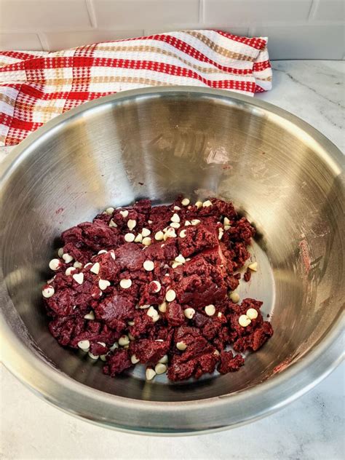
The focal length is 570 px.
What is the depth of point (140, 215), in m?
0.525
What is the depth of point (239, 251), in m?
0.506
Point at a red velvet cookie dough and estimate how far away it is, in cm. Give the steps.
Location: (158, 289)
Edges: (46, 284), (260, 302)
Apparent size = sqrt((260 - 46)**2 + (302 - 284)**2) = 215 px
Actual size ~ 17.5 cm
Depth = focal length * actual size / apparent size = 570 * 17.5 / 215 = 46.4 cm
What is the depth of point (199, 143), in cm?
52.1
